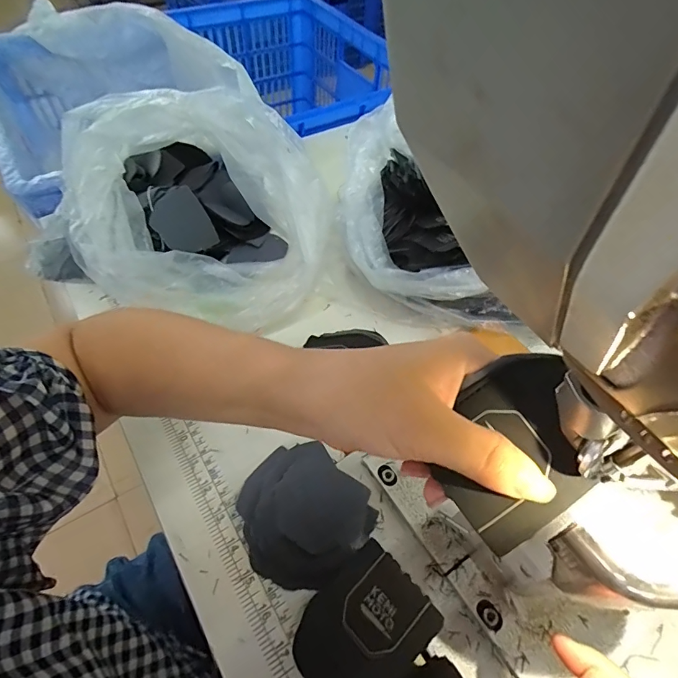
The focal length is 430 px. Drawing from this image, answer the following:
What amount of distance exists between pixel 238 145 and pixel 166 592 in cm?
44.6

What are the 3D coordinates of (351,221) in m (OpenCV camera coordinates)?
(0.012, -0.115, 0.423)

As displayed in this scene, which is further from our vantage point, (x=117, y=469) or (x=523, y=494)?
(x=117, y=469)

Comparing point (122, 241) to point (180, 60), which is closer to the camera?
point (122, 241)

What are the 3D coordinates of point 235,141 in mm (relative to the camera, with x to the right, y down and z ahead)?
(-104, -197, 431)

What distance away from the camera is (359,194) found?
419 mm

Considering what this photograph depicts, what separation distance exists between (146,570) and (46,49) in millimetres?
836

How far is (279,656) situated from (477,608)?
5.36 inches

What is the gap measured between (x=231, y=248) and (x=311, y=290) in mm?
114

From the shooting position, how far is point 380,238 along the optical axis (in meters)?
0.429

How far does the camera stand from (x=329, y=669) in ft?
0.768

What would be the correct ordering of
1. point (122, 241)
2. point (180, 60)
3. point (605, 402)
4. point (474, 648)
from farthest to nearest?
point (180, 60), point (122, 241), point (474, 648), point (605, 402)

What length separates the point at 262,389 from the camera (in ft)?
0.667

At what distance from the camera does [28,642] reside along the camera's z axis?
0.745ft

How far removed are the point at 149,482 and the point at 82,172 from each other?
292 millimetres

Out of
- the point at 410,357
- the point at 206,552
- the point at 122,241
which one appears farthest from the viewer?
the point at 122,241

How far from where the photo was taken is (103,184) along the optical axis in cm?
39.2

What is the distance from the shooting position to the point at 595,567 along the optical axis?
0.160 m

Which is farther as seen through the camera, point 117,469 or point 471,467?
point 117,469

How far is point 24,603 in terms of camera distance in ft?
0.743

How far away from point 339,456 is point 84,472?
186 millimetres

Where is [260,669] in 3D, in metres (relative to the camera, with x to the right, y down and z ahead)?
(-0.051, 0.215, 0.280)

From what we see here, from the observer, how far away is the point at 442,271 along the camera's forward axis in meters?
0.382
